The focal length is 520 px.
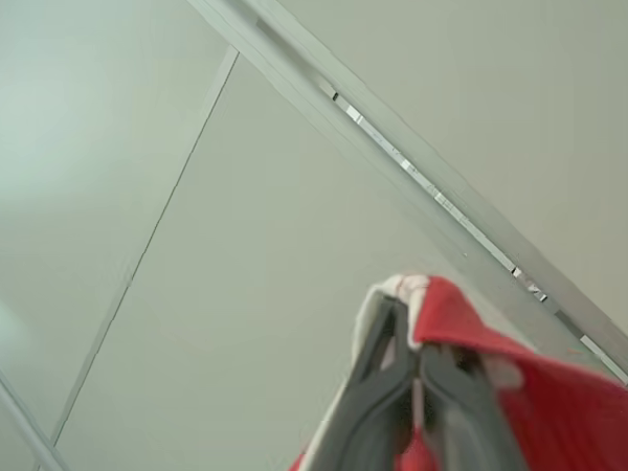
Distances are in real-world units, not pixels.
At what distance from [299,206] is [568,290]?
1.010 feet

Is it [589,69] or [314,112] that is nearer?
[589,69]

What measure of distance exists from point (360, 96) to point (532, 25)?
0.18m

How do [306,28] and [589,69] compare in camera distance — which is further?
[306,28]

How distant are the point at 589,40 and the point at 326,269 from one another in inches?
13.91

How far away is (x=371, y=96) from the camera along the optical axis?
0.54m

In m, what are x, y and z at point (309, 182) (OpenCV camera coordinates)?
(-0.003, -0.059, 0.598)

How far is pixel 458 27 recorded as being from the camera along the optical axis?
0.48 m

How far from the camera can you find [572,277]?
0.46 meters

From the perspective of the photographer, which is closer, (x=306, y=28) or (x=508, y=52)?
(x=508, y=52)

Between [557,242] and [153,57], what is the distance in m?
0.52

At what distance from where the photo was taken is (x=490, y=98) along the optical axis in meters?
0.47

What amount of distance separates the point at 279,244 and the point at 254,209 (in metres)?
0.05

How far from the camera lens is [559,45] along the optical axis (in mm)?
430

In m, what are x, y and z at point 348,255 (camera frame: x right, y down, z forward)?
(0.039, 0.024, 0.583)

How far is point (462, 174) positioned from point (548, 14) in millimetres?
162

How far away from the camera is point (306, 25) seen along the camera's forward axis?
1.864 ft

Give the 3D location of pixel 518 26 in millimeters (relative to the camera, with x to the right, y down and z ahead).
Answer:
(186, -191, 456)

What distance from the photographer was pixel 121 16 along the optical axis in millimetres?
691

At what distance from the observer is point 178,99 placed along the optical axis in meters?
0.68

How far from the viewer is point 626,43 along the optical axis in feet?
1.33
